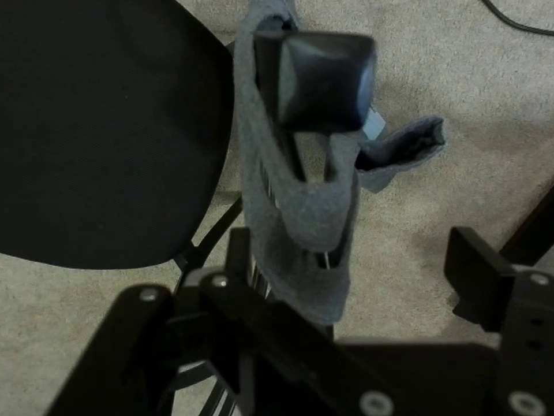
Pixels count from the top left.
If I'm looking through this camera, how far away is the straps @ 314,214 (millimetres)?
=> 135 mm
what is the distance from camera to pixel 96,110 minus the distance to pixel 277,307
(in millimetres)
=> 443 mm
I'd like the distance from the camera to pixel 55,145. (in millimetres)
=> 563 mm
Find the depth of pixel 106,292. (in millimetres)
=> 1247 mm
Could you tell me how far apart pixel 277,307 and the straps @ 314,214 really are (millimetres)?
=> 43 mm
